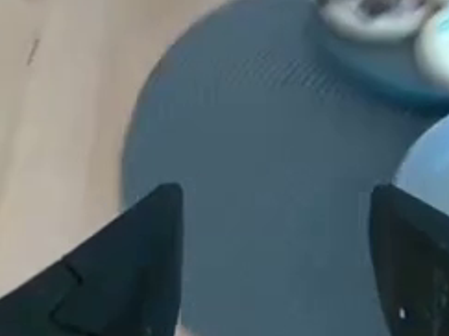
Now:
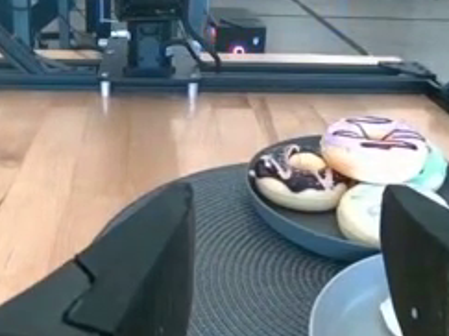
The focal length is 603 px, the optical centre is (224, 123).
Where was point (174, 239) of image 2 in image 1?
on the gripper
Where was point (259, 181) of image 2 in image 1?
[324, 10]
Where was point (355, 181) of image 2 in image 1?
[442, 2]
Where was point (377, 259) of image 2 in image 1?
out of view
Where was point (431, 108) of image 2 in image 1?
out of view
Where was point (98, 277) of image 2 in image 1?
on the gripper
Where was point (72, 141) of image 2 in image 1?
out of view
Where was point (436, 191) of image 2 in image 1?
out of view
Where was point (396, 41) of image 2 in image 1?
out of view
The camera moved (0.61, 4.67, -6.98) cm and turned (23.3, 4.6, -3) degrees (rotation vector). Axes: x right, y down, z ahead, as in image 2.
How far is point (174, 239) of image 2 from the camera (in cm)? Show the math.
In image 1: it moves with the camera, so can't triangulate
Estimated depth ~ 8.8 cm
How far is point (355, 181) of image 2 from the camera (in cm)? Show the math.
In image 1: (442, 2)
Lens distortion: small
Without the rotation = (442, 2) rotated by (-23.3, -4.6, 3) degrees = (389, 261)
Parallax in y = 261 - 181 = 80 px
Pixels from centre = 261 - 123 = 138 px
Depth = (focal length * move down - pixels from centre * move ahead) / parallax = (603 * 4.67 - 138 * (-6.98)) / 80 = (2816.01 - (-963.24)) / 80 = 3779.25 / 80 = 47.2 cm
